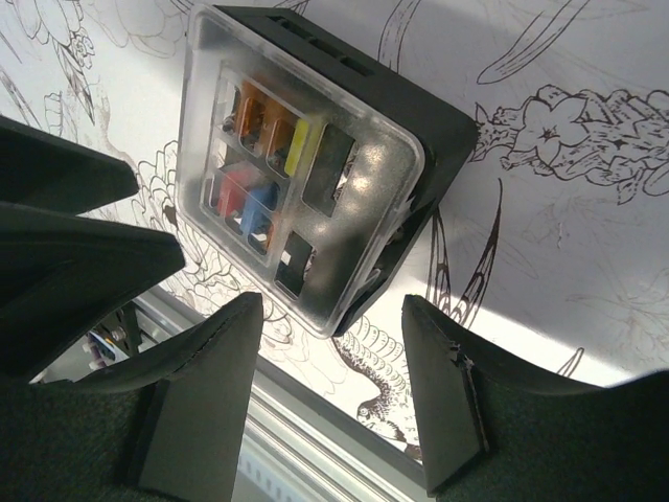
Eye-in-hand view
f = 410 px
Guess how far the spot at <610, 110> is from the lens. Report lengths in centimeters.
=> Estimated at 10.4 cm.
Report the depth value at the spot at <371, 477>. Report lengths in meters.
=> It's about 0.244 m away.
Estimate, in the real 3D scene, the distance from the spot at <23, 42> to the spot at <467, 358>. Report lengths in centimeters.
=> It comes to 34.1 cm.
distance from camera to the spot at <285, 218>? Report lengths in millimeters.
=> Roughly 138 mm from the viewpoint.
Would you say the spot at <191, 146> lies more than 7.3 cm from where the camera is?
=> Yes
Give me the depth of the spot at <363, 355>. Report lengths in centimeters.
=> Close to 20.2 cm.
